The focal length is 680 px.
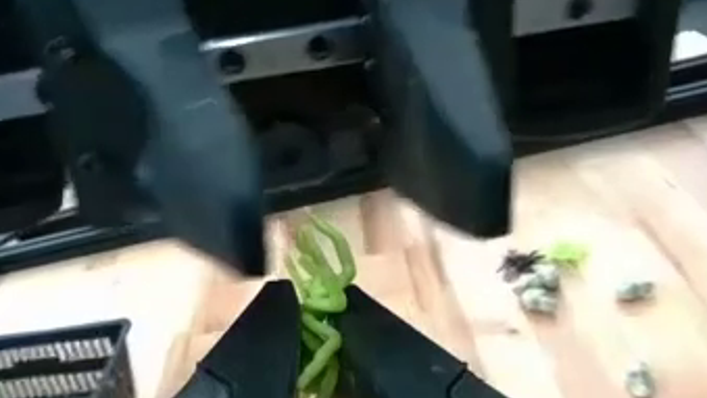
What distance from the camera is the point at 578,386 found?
1.191ft

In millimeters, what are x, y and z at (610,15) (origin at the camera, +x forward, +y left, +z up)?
(166, -58, 43)

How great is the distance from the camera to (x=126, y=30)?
0.383 ft

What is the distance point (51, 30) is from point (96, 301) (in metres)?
0.449

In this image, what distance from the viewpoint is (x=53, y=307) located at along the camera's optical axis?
53.5 cm

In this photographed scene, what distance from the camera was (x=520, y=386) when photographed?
0.371m

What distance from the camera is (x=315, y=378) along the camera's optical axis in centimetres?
9.1

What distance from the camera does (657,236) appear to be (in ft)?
1.505

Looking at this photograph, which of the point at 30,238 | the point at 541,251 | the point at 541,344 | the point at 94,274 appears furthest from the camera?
the point at 30,238

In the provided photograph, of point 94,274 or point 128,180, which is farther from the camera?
point 94,274

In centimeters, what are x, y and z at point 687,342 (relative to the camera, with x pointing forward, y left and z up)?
(37.5, -16.9, -7.4)

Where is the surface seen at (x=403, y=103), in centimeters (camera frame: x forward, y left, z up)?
(12.3, -0.8, 1.7)

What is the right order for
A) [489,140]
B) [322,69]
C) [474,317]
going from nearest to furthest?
[489,140] → [322,69] → [474,317]

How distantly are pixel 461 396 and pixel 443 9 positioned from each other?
7.4 cm

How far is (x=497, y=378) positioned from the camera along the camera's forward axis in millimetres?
379

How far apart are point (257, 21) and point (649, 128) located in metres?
0.500

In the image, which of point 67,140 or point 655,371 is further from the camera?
point 655,371

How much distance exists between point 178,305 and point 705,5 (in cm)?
296.3

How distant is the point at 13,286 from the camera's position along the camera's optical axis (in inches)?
22.68

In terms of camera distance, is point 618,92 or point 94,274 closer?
point 618,92

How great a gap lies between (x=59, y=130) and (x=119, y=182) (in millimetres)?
16

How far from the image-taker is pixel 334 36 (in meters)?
0.152

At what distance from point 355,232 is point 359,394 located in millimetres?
461
